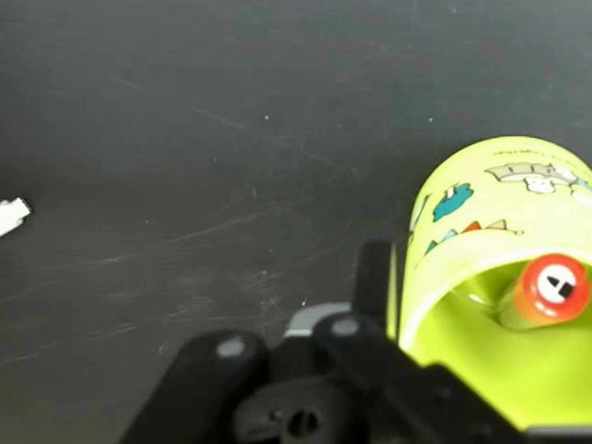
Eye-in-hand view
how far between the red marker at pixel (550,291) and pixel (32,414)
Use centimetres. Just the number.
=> 29.7
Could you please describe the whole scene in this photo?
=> A lime-green cup decorated with cartoon pictures lies on its side on a dark, scratched surface, with a red-orange cylindrical object inside it. The black jaws of a gripper reach in from the bottom of the view, close to the cup. Part of a small white object is visible at the left edge.
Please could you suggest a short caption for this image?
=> Gripper beside a tipped-over lime-green cup
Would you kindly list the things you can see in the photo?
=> There is a lime-green cup with cartoon pictures, a red-orange cylindrical object, part of a small white object, and a black gripper over a dark surface.
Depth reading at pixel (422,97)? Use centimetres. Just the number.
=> 26.6
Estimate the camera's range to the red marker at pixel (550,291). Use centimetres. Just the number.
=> 16.4
